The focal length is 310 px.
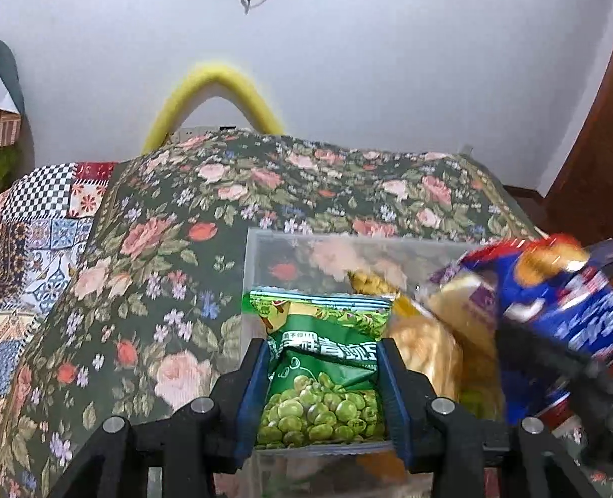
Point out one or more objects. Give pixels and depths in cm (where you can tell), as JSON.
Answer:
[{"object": "blue bag", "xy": [570, 296], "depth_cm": 9.7}, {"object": "clear plastic box", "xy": [274, 251]}, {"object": "green pea snack packet", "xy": [322, 376], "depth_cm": 9.7}, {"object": "dark floral cover", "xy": [163, 266], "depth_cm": 25.0}]

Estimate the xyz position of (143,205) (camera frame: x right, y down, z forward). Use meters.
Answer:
(-0.201, -0.056, 0.341)

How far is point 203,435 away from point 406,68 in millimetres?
1399

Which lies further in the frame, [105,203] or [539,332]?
[105,203]

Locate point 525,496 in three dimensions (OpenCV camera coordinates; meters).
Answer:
(0.046, 0.052, 0.036)

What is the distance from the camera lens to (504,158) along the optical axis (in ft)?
5.06

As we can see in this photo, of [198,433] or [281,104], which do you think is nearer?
[198,433]

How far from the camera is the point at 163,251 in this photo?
264 millimetres

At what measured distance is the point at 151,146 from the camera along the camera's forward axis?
3.695 feet

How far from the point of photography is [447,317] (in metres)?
0.14

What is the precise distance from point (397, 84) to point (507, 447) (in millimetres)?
1389

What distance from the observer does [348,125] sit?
128.0 centimetres

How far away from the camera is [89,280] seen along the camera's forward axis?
261mm

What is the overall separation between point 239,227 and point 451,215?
0.29 metres

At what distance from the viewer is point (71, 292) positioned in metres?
0.25

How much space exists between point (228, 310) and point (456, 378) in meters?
0.17

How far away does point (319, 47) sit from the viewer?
1003 millimetres

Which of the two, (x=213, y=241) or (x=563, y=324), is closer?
(x=563, y=324)
